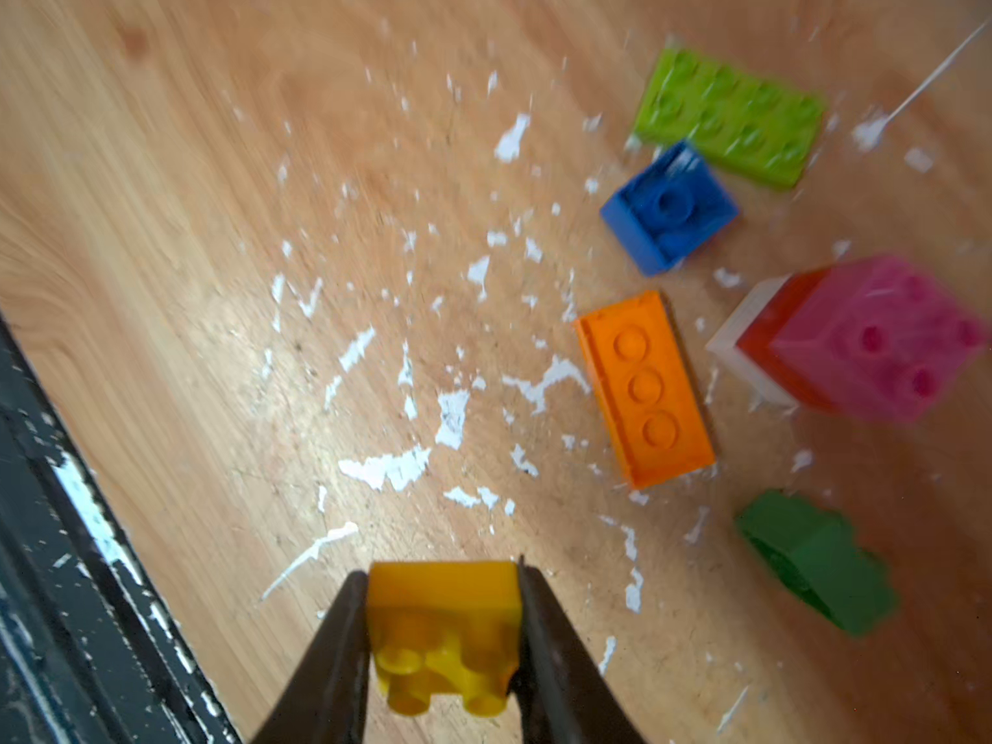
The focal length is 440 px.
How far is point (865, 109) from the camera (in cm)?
17.3
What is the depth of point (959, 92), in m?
0.17
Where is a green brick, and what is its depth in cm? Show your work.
Pixel: (749, 120)
Opposite edges: (647, 87), (810, 147)
Apparent span = √((810 - 647)² + (147 - 87)²) = 174 px
Actual span ≈ 6.4 cm
Distance from the camera = focal length × actual span / apparent span = 440 × 6.4 / 174 = 16.2 cm
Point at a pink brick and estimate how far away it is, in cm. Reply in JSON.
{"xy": [879, 340], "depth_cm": 11.5}
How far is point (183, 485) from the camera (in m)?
0.19
